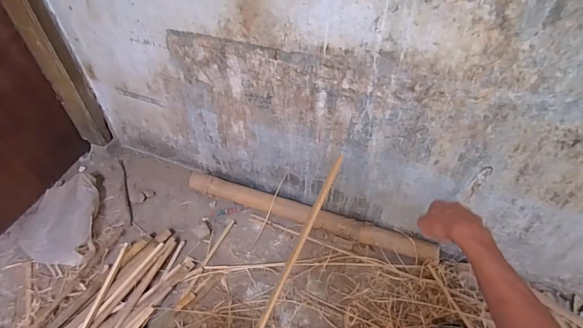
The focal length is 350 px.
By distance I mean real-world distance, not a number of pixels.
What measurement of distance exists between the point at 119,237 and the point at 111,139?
440 millimetres

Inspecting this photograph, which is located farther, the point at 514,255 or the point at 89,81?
the point at 89,81

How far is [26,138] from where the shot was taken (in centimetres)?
122.1

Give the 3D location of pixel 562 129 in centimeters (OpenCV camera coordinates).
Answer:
(54.3, -6.9, 70.9)

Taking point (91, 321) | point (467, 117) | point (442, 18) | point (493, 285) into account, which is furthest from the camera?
point (91, 321)

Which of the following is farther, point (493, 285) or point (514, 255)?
point (514, 255)

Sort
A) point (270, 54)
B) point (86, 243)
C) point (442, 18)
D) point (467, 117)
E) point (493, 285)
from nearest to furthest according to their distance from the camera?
point (493, 285), point (442, 18), point (467, 117), point (270, 54), point (86, 243)

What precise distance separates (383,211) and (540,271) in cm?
48.3

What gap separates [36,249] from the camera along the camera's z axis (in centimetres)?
108.5

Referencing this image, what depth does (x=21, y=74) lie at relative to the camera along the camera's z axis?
3.735 ft

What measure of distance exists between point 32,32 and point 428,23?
3.599 feet

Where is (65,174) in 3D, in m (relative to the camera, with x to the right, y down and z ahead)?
(-0.877, 0.041, 1.376)

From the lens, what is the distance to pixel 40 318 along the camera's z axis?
101.1 centimetres

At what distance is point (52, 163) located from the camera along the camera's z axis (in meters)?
1.32

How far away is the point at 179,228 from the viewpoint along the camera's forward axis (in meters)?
1.20

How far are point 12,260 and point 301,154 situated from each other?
3.286ft

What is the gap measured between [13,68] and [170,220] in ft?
2.23

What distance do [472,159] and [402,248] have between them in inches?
15.22

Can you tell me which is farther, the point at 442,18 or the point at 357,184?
the point at 357,184

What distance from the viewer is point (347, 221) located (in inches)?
45.35

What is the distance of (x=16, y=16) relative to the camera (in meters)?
1.02

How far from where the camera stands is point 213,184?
4.146ft

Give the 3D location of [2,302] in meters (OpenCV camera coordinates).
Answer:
(-0.866, 0.415, 1.061)
